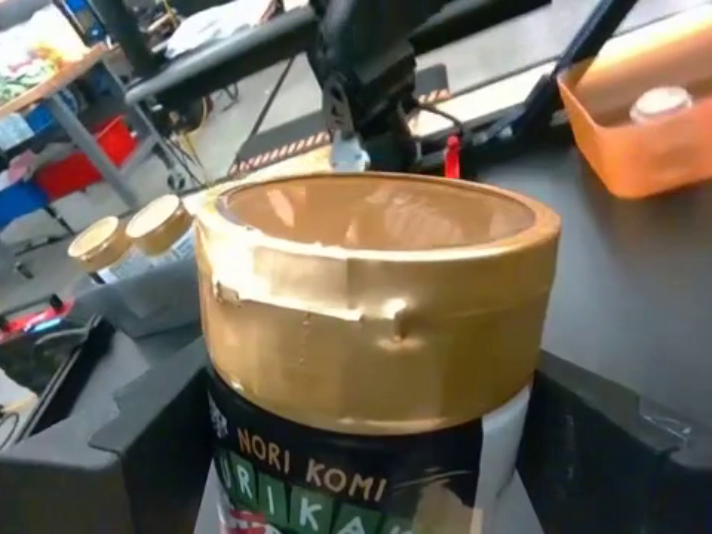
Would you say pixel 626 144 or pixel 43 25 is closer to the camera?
pixel 626 144

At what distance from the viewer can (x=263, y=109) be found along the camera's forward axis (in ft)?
12.213

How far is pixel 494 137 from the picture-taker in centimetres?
49.2

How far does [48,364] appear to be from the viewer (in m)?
0.524

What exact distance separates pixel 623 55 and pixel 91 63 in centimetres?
295.4

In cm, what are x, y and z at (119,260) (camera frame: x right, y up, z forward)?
(-23.4, 0.7, 45.6)

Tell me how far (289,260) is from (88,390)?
51.3 centimetres

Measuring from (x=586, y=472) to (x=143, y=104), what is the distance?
0.981 metres

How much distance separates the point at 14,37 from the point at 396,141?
2884mm

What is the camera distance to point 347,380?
2.53 inches

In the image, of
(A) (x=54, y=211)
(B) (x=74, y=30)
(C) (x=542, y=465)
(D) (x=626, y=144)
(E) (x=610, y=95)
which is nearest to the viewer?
(C) (x=542, y=465)

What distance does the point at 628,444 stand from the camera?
6.6 centimetres

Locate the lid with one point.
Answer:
[378, 254]

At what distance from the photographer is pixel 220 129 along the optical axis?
380.2 centimetres

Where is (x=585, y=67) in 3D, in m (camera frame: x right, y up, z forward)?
(0.198, 0.173, 0.433)

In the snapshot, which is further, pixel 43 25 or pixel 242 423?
pixel 43 25

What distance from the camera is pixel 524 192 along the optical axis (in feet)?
1.435

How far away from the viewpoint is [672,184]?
37.2 cm
